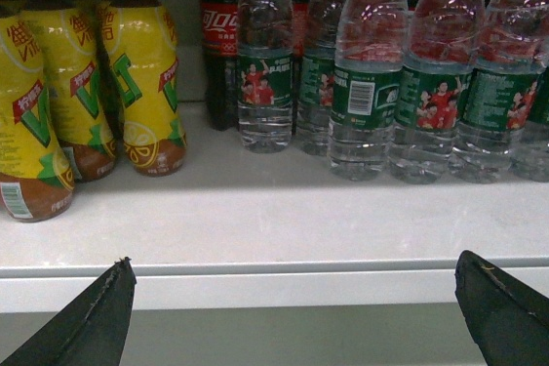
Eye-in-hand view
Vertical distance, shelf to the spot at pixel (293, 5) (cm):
16
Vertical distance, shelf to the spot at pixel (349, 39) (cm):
14
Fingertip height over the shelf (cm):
14
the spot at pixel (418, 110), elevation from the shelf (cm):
8
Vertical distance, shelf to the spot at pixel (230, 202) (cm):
0
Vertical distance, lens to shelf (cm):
21
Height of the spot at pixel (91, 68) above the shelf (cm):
12
